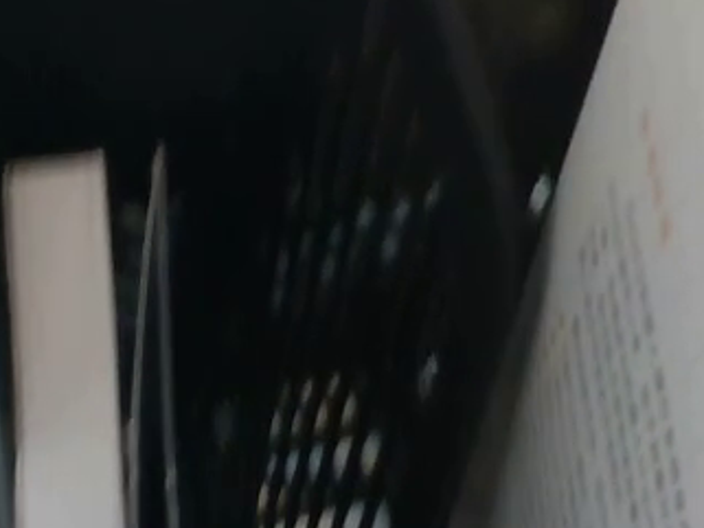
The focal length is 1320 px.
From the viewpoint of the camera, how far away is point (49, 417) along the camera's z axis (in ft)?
0.711

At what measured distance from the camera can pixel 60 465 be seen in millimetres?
214

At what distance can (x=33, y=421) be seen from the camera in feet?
0.708

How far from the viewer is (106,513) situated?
0.696ft

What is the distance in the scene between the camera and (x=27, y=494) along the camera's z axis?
21.1cm

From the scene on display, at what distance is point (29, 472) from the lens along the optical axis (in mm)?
212
